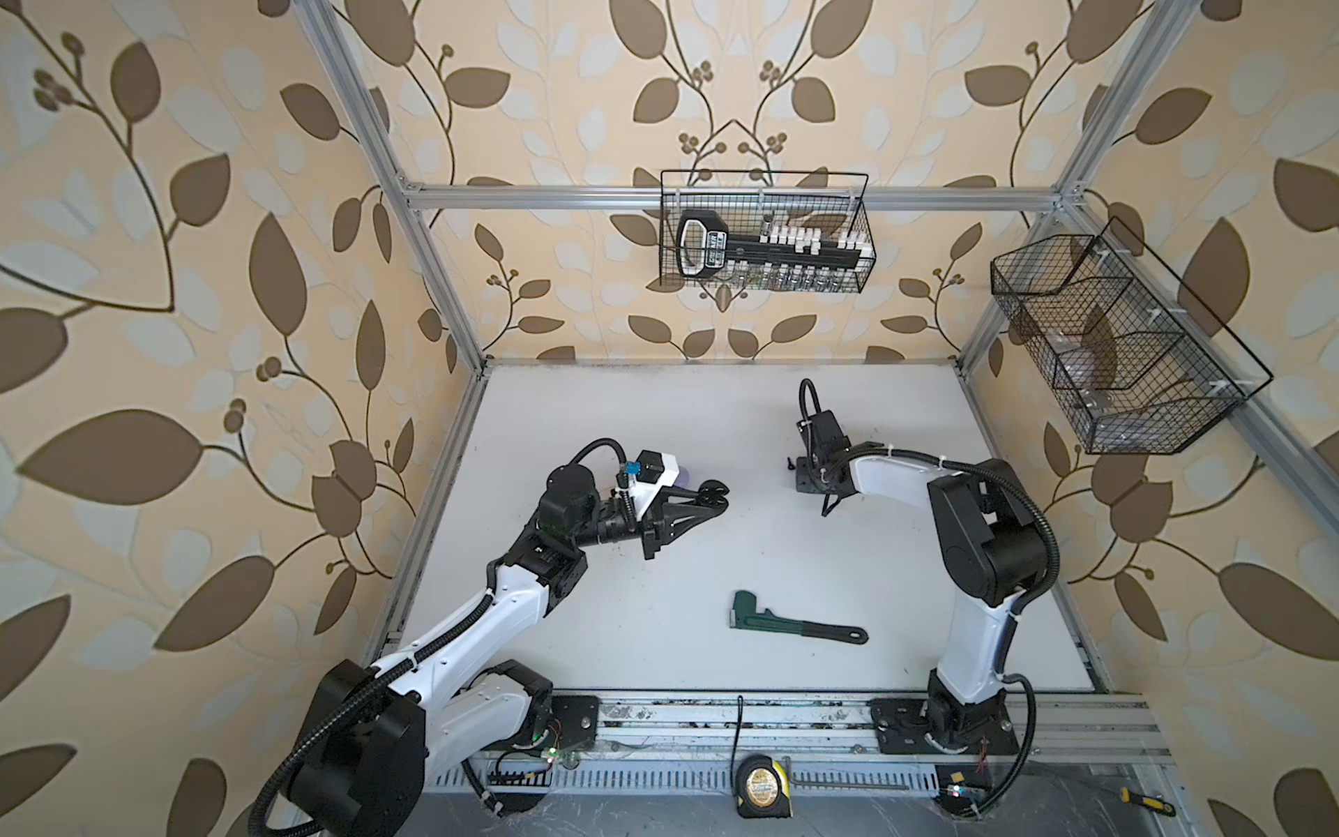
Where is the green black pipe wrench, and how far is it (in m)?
(745, 613), 0.847 m
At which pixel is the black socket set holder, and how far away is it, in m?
(707, 245), 0.847 m
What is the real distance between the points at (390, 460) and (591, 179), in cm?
62.6
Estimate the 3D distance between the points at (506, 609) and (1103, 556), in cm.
94.1
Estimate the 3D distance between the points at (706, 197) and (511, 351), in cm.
61.7
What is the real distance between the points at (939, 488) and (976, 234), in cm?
69.7
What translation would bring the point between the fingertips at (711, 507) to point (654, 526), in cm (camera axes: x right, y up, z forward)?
-7.4, -1.3, -6.3
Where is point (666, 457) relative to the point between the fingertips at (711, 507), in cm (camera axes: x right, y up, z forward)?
-5.9, 7.5, -7.6
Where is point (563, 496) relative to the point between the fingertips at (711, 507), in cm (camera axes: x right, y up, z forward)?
-17.6, 3.3, -11.1
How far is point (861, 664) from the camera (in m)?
0.820
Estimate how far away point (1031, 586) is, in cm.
53.9
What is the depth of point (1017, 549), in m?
0.520
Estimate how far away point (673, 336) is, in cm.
121.0
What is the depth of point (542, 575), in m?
0.585
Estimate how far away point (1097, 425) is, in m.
0.643
